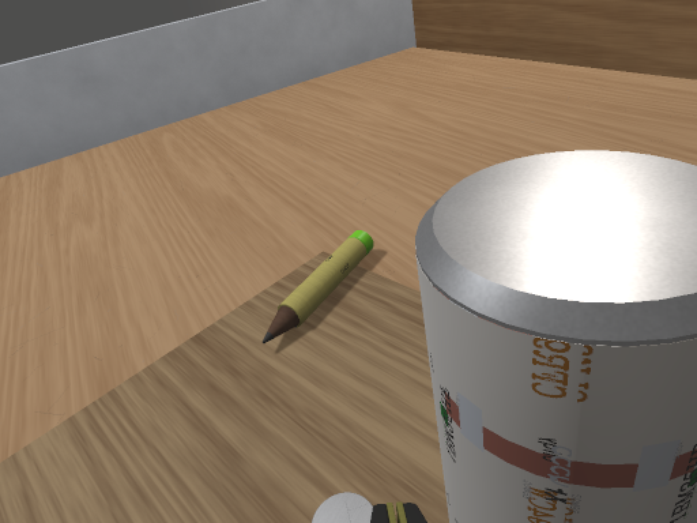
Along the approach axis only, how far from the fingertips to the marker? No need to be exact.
17 centimeters.
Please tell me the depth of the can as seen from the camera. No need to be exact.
8 centimeters.
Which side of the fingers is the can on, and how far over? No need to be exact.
2 centimeters right.
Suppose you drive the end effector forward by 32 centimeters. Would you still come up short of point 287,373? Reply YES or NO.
NO.
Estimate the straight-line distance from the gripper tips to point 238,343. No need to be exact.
18 centimeters.
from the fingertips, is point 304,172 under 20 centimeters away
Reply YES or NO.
NO.
